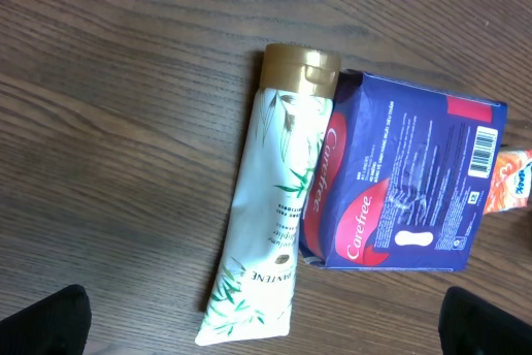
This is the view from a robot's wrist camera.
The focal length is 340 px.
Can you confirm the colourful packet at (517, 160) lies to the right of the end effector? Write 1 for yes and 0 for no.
1
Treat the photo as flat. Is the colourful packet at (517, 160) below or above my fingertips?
above
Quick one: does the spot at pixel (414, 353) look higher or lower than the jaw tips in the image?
lower
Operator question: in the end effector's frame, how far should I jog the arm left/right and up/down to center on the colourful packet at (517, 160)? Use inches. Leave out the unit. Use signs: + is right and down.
(8, 1)
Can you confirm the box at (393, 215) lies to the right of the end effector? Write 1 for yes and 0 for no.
1
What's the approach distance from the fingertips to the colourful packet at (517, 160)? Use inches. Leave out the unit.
7
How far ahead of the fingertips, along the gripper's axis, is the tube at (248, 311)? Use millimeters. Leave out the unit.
99
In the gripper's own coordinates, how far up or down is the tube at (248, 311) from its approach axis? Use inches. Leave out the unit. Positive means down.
4
